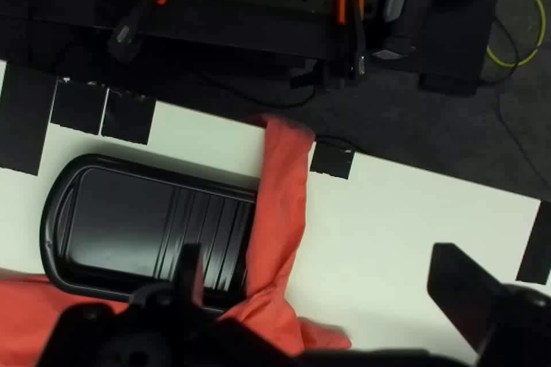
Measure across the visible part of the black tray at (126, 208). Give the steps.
Real span: about 22.8 cm
Edge pixels: (42, 218), (246, 249)
Span in pixels = sqrt((246 - 42)^2 + (249 - 218)^2) = 206 px
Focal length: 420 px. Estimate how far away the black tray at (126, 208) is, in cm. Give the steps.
Depth = focal length * real span / span in pixels = 420 * 22.8 / 206 = 46.5 cm
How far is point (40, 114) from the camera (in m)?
0.44
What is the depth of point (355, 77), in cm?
46.6
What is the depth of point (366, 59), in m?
0.46
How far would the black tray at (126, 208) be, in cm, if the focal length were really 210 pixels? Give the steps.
Depth = focal length * real span / span in pixels = 210 * 22.8 / 206 = 23.2 cm
